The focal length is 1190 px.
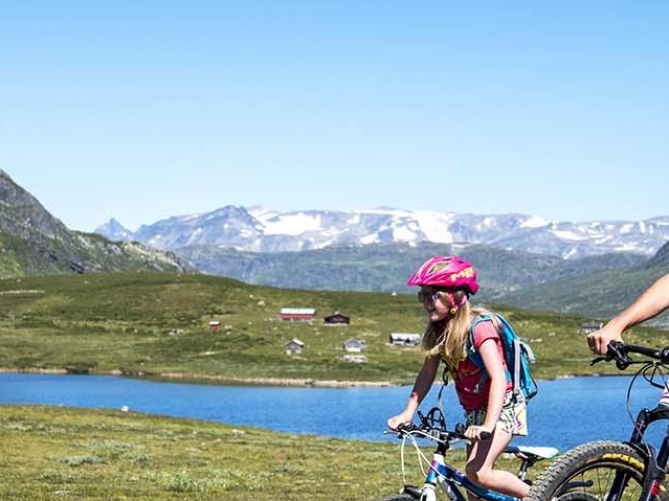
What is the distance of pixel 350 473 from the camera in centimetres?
4120

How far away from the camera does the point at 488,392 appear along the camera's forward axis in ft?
33.9

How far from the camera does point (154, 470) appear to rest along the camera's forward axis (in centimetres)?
3858

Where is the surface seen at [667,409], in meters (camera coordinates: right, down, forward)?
(2.32, 1.11, 8.01)

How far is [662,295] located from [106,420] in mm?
62763

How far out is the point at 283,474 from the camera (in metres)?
39.4

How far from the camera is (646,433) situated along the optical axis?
8316 millimetres

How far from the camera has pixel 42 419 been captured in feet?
221

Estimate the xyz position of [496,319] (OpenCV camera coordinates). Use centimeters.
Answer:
(140, 60, 1010)

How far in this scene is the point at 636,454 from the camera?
8.05 m

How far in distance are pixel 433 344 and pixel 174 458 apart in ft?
118

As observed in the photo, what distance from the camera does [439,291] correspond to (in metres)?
10.2

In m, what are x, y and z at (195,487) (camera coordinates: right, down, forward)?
(-3.68, 6.47, 32.64)

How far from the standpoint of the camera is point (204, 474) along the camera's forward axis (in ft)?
121
